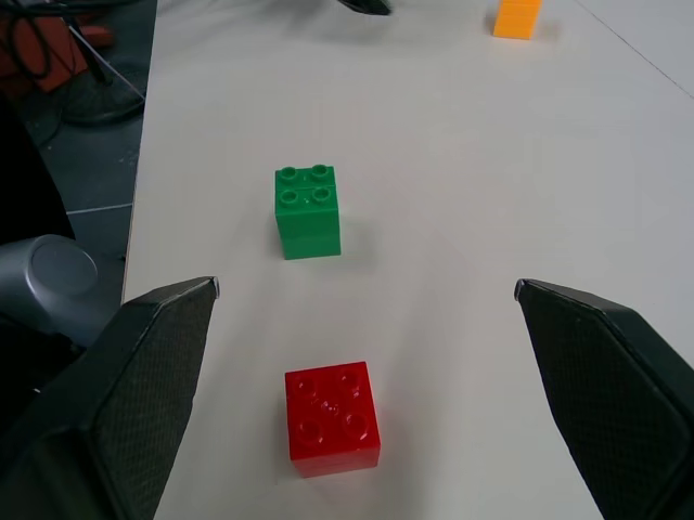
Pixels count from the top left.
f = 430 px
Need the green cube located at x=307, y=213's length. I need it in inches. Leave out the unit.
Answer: 1.8
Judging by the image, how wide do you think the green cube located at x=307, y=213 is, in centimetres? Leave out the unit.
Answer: 2.8
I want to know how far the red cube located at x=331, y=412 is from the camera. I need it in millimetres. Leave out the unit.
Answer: 142
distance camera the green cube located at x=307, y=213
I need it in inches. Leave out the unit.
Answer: 7.7
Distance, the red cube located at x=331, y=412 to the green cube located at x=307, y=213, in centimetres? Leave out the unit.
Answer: 9.1
